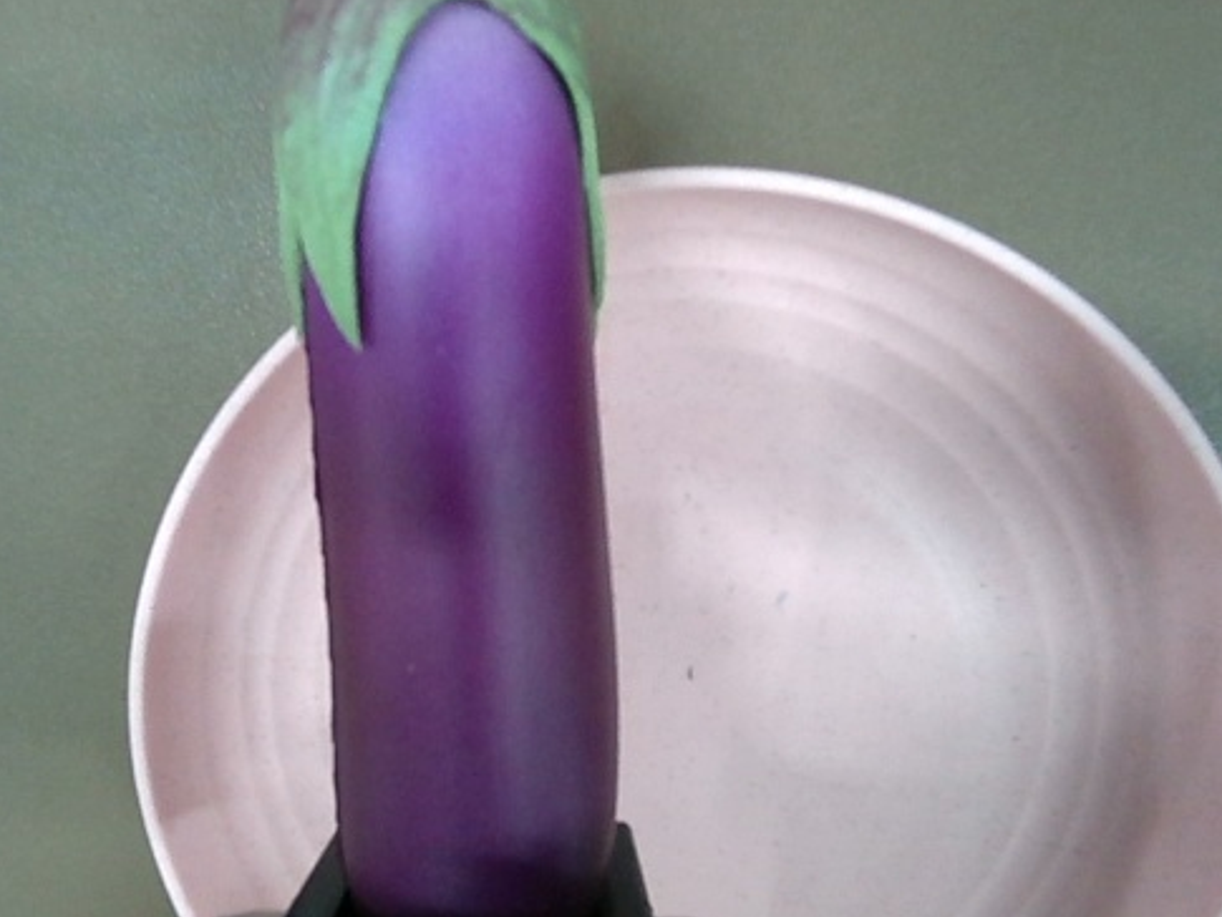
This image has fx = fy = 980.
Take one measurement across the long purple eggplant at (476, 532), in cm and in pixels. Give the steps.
Actual size ≈ 3.4 cm
Edges: (324, 538), (604, 528)
Size in pixels = sqrt((604 - 324)^2 + (538 - 528)^2) = 280 px
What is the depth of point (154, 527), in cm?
19.8
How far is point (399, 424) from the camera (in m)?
0.108
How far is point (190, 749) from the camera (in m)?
0.185
